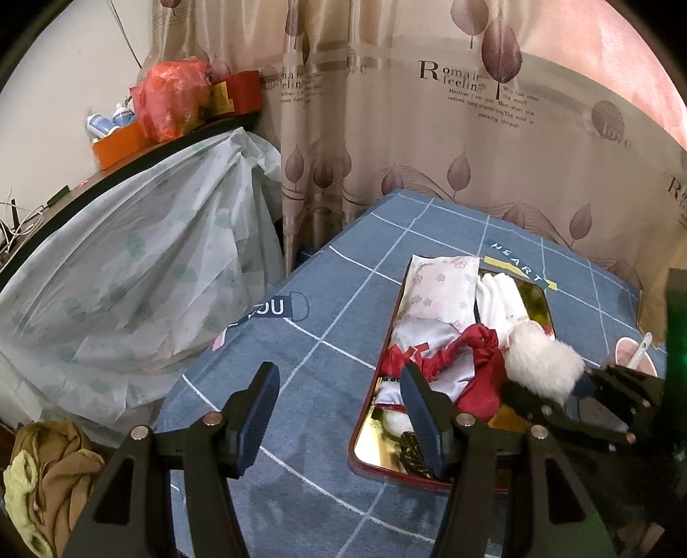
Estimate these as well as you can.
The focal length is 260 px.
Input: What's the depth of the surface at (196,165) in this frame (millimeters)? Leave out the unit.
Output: 511
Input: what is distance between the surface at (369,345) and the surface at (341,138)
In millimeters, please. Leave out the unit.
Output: 491
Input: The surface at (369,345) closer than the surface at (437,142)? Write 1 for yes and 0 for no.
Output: 1
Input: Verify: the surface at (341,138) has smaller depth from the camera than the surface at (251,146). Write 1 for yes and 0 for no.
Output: 1
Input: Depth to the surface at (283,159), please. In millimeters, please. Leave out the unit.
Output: 526
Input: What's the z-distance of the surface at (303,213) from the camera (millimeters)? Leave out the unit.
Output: 679
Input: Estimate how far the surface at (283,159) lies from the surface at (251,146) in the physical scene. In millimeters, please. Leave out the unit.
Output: 179
